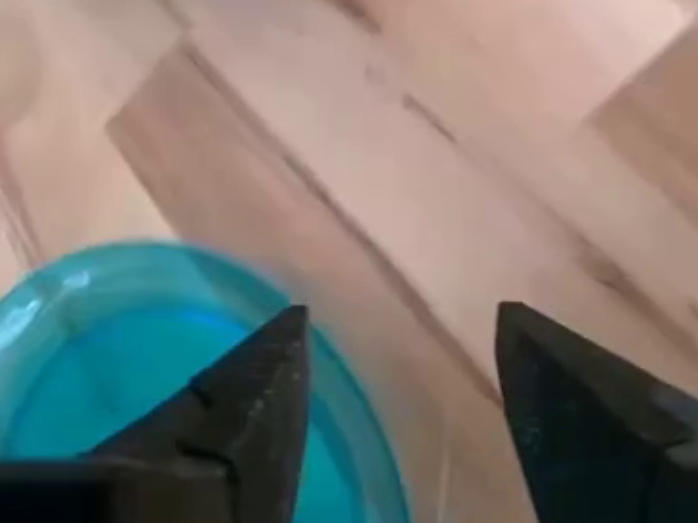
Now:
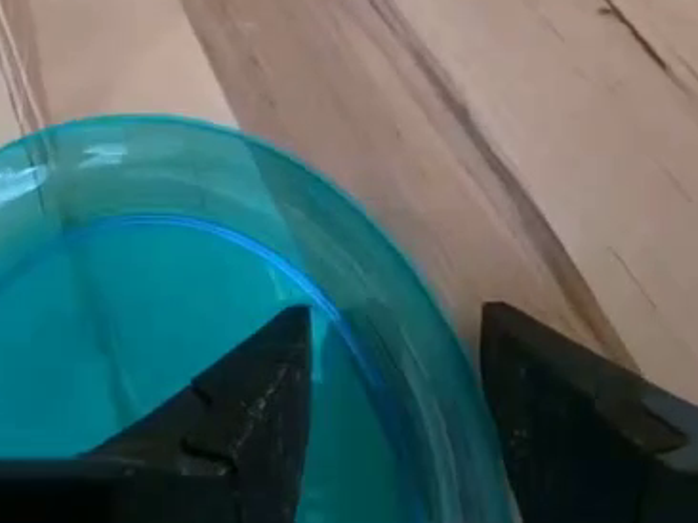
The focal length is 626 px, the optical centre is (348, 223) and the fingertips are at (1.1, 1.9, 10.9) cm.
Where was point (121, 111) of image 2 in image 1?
[95, 241]
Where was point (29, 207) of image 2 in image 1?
[42, 327]
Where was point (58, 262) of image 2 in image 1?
[70, 359]
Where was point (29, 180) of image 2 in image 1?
[37, 309]
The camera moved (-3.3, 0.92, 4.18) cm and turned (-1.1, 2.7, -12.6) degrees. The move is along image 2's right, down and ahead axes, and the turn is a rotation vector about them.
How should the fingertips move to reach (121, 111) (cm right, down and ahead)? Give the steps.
Same point in image 1: (95, 241)
Lens distortion: small
Corrected for the turn = (95, 241) rotated by (1.1, -2.7, 12.6) degrees = (64, 169)
Shift in y = 169 - 111 = 58 px
Pixels from centre = 169 - 223 = -54 px
Depth = (focal length * move down - pixels from centre * move ahead) / shift = (626 * 0.92 - (-54) * 4.18) / 58 = (575.92 - (-225.72)) / 58 = 801.64 / 58 = 13.8 cm
Right of the camera = (x - centre x) * depth / focal length = (121 - 348) * 13.8 / 626 = -5.0 cm
Down from the camera = (y - centre y) * depth / focal length = (111 - 223) * 13.8 / 626 = -2.5 cm
From the fingertips = (right, down, depth) - fingertips = (-5.0, -2.5, 13.8) - (1.1, 1.9, 10.9) = (-6.1, -4.4, 2.9) cm
Would the fingertips close on that exact spot? no
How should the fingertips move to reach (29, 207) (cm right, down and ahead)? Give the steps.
Same point in image 1: (42, 327)
Lens distortion: small
Corrected for the turn = (42, 327) rotated by (1.1, -2.7, 12.6) degrees = (-9, 243)
Shift in x = -9 - 29 = -38 px
Pixels from centre = -9 - 348 = -357 px
Depth = (focal length * move right - pixels from centre * move ahead) / shift = (626 * (-3.3) - (-357) * 4.18) / (-38) = (-2065.8 - (-1492.26)) / (-38) = -573.54 / (-38) = 15.1 cm
Right of the camera = (x - centre x) * depth / focal length = (29 - 348) * 15.1 / 626 = -7.7 cm
Down from the camera = (y - centre y) * depth / focal length = (207 - 223) * 15.1 / 626 = -0.4 cm
From the fingertips = (right, down, depth) - fingertips = (-7.7, -0.4, 15.1) - (1.1, 1.9, 10.9) = (-8.8, -2.3, 4.2) cm
Would the fingertips close on that exact spot? no
